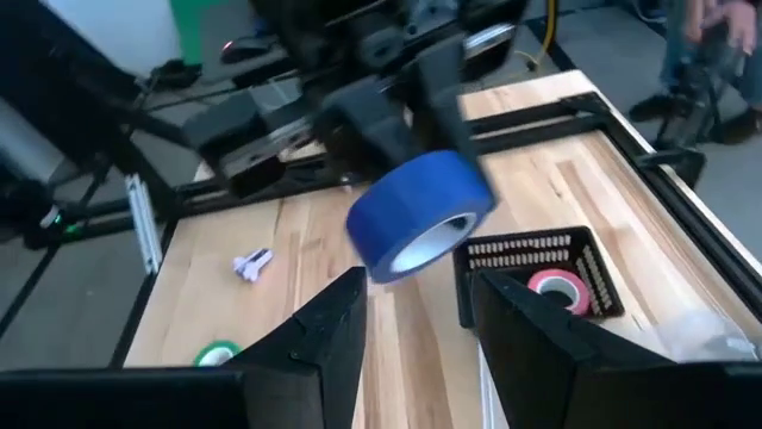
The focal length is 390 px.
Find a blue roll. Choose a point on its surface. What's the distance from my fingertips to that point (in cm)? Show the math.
Where the fingertips would meet: pixel (427, 279), depth ≈ 10.9 cm
Blue roll: pixel (422, 209), depth ≈ 13.9 cm
Ahead = object depth - fingertip depth = 13.9 - 10.9 = 3.0 cm
Right of the fingertips ≈ 0.1 cm
Down from the fingertips ≈ -2.0 cm
Distance = √(ahead² + right² + down²) = √(3.0² + 0.1² + (-2.0)²) = 3.6 cm
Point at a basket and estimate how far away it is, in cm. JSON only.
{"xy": [522, 254], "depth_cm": 46.0}
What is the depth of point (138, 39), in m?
2.897
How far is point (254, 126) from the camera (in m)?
0.165
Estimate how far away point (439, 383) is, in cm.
40.5
